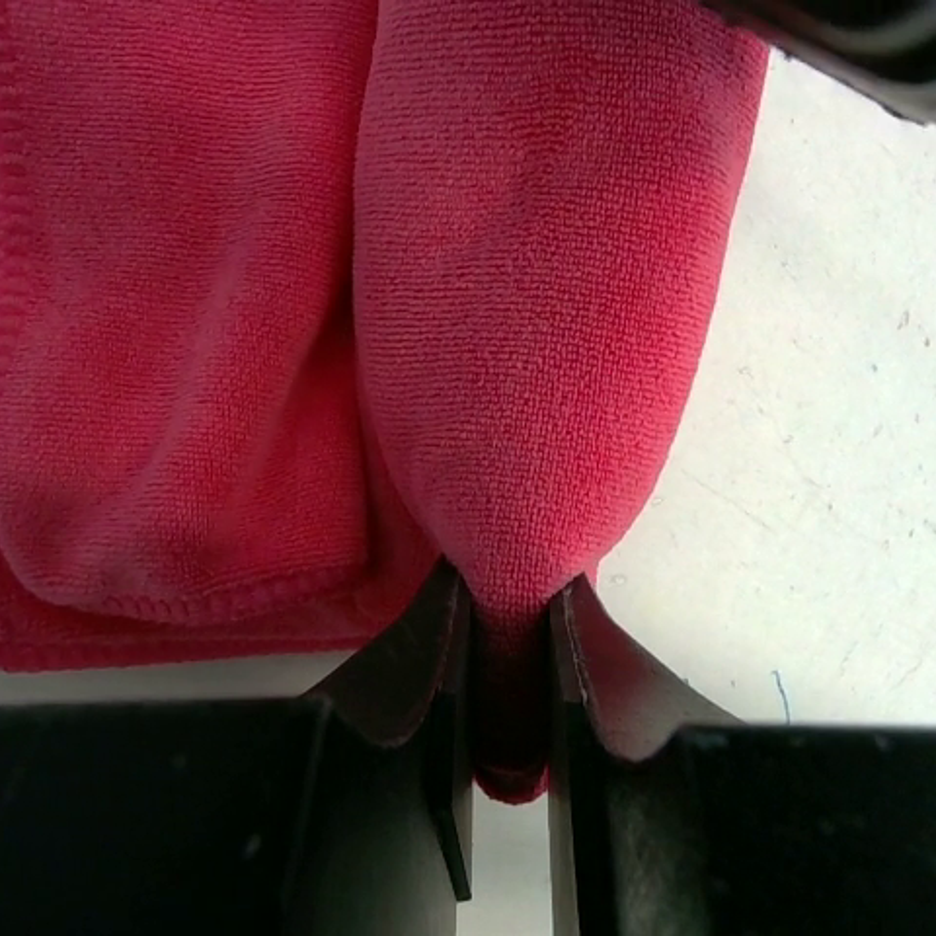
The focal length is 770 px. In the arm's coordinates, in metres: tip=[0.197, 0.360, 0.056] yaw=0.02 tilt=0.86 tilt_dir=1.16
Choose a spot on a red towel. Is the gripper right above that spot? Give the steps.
Red towel: at (250, 258)
Going straight down, the gripper lands at: (429, 532)
Gap right in the picture ≈ -0.045 m
Gap up in the picture ≈ 0.059 m
Picture right, in the arm's axes = (cos(yaw), sin(yaw)) = (cos(0.02), sin(0.02)) = (1.000, 0.020)
Picture up, in the arm's axes = (-sin(yaw), cos(yaw)) = (-0.020, 1.000)
Move = gap right × picture right + gap up × picture up = -0.045 × (1.000, 0.020) + 0.059 × (-0.020, 1.000) = (-0.046, 0.058) m
Goal = tip + move = (0.197, 0.360) + (-0.046, 0.058) = (0.151, 0.418) m
Distance to move = √((-0.046)² + 0.058²) = 0.074 m
Lined up (within 0.02 m)? 0.074 ≥ 0.02, so no
